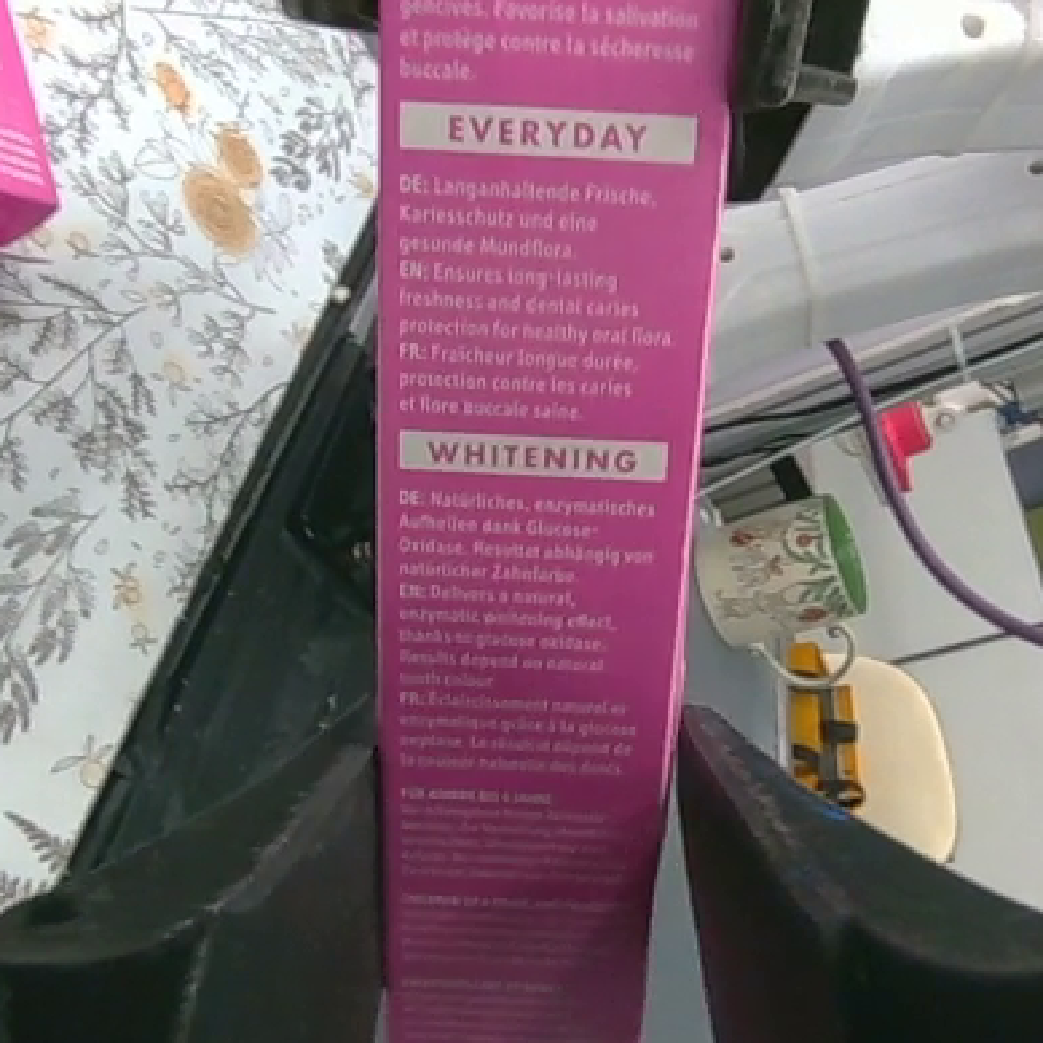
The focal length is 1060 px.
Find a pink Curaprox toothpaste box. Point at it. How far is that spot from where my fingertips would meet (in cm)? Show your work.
Where the fingertips would meet: at (540, 722), depth: about 14.9 cm
Pink Curaprox toothpaste box: at (550, 68), depth: about 9.5 cm
Forward = object depth - fingertip depth = 9.5 - 14.9 = -5.4 cm
Right of the fingertips: about 0.1 cm
Down from the fingertips: about -6.6 cm
Total distance = sqrt(forward^2 + right^2 + down^2) = sqrt((-5.4)^2 + 0.1^2 + (-6.6)^2) = 8.5 cm
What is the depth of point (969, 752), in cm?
247.6
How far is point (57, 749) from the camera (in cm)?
30.8
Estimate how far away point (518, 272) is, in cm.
10.1
